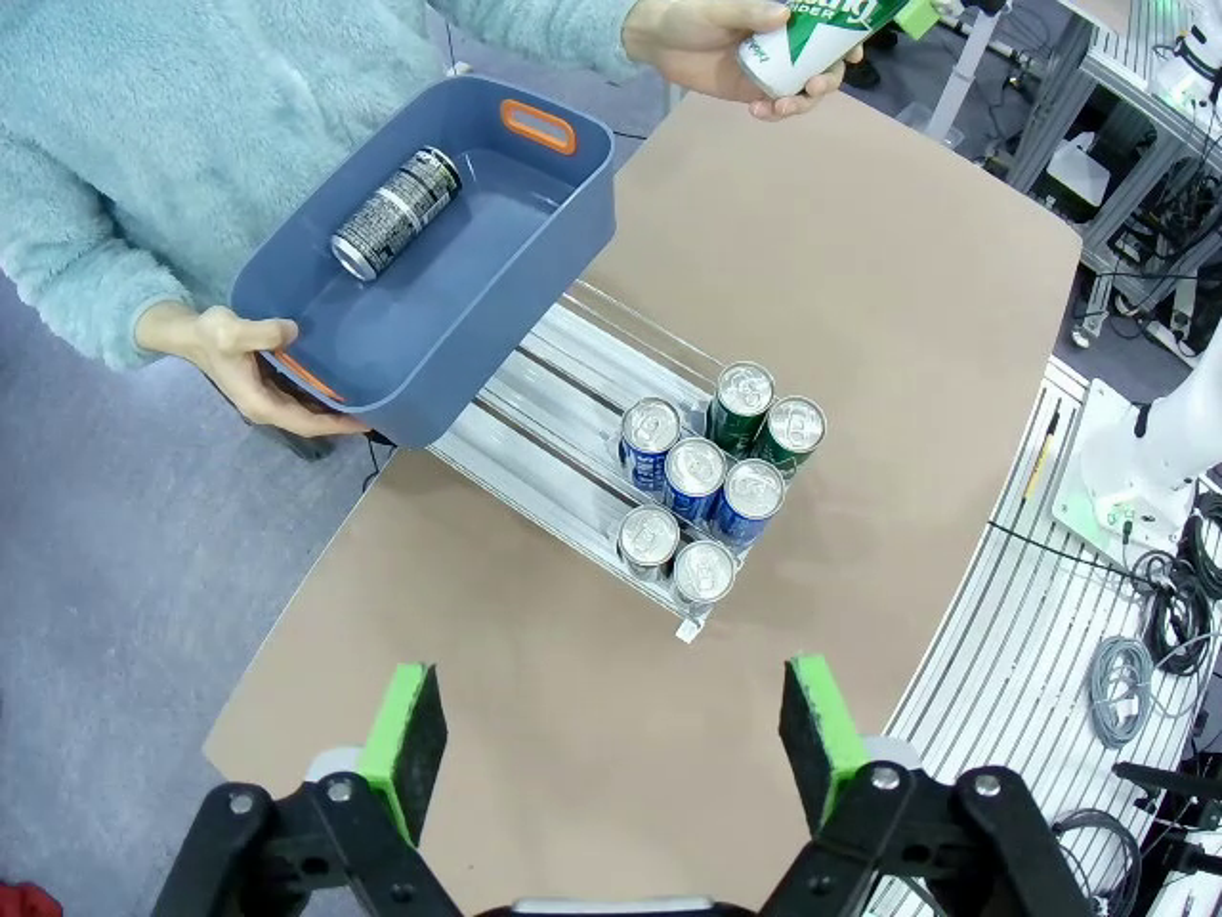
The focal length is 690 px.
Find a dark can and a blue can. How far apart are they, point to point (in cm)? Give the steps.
Dark can: pixel (426, 182), depth ≈ 52.1 cm
Blue can: pixel (694, 463), depth ≈ 56.8 cm
Gap in the image plane ≈ 32.0 cm
Depth gap = 56.8 - 52.1 = 4.7 cm
Total distance = √(gap in the image plane² + depth gap²) = √(32.0² + 4.7²) = 32.3 cm
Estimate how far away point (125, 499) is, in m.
1.645
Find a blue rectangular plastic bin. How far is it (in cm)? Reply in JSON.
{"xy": [396, 352], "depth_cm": 53.4}
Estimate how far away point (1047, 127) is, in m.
1.422
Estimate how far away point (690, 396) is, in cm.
73.1
